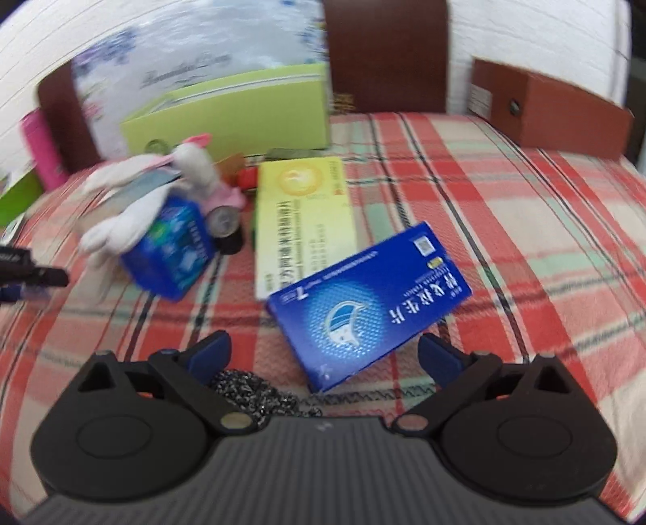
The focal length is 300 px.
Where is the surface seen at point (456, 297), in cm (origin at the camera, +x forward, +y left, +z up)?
(16.1, -7.7, -2.1)

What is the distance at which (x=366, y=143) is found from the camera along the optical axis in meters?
0.363

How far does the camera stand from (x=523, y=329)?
0.529 feet

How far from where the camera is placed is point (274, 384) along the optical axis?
0.153 metres

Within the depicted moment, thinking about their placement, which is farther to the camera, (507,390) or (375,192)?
(375,192)

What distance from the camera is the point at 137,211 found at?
173 mm

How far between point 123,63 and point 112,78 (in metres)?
0.039

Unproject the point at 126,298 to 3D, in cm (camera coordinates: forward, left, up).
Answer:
(20.5, 16.0, -3.0)

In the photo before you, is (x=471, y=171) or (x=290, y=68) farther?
(x=290, y=68)

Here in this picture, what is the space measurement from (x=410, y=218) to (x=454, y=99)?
0.373 metres

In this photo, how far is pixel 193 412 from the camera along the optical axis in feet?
0.197

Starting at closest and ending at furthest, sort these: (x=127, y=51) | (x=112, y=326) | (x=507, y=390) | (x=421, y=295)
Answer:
(x=507, y=390)
(x=421, y=295)
(x=112, y=326)
(x=127, y=51)

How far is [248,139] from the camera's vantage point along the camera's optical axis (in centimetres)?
34.2

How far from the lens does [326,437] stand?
2.06 inches

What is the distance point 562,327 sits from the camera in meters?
0.155

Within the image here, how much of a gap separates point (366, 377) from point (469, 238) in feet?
0.487

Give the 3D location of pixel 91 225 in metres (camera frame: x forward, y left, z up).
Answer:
(0.188, 0.187, 0.029)

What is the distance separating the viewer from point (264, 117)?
321 mm

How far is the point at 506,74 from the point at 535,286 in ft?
1.110

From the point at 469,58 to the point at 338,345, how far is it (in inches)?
21.62

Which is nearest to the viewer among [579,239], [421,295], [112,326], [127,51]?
[421,295]

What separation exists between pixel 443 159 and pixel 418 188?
83 millimetres
